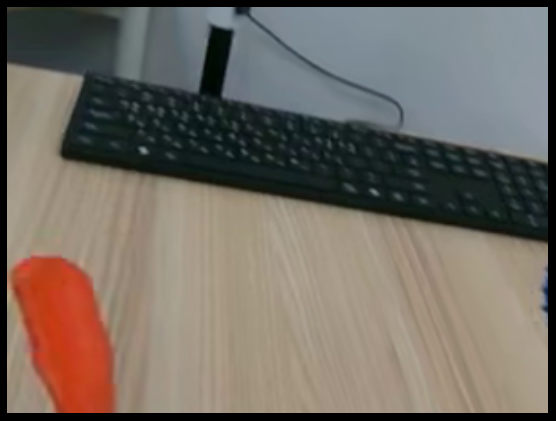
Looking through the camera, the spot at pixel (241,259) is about 485 mm away.
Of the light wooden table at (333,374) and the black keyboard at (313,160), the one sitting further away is the black keyboard.
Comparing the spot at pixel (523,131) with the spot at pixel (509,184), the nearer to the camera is the spot at pixel (509,184).
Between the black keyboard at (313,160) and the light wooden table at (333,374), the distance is 223 mm.
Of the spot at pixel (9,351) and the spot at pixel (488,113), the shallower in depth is the spot at pixel (9,351).
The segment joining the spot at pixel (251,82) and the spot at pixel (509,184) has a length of 407 mm.
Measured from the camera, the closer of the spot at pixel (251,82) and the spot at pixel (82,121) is the spot at pixel (82,121).
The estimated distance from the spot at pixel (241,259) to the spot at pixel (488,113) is 400 mm.
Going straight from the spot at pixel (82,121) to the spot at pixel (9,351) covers 232 mm.
